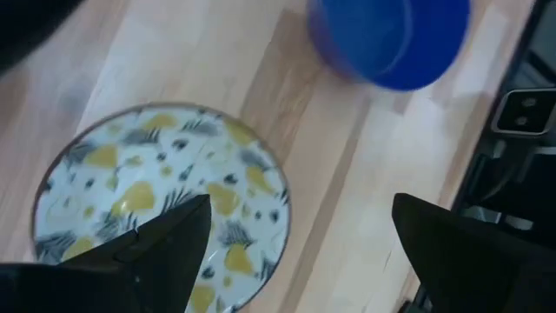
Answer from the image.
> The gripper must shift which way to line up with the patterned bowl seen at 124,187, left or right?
For the patterned bowl seen at 124,187, it's left.
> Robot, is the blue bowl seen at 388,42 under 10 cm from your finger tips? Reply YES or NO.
NO.
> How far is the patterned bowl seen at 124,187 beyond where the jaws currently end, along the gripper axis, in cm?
Something like 5.5 cm.
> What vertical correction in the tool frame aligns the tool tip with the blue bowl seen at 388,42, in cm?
Move 6.8 cm up.
